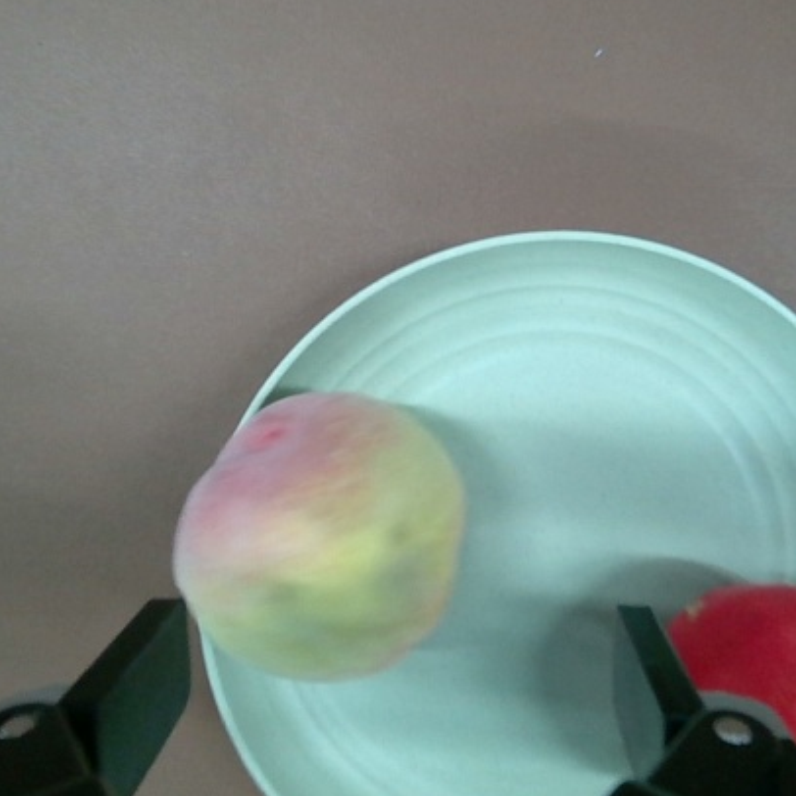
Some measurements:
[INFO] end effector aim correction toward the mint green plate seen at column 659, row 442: 3 inches right, 1 inch up
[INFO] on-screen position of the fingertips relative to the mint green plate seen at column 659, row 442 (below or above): below
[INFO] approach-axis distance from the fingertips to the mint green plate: 4 inches
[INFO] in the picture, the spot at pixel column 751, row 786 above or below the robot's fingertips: below
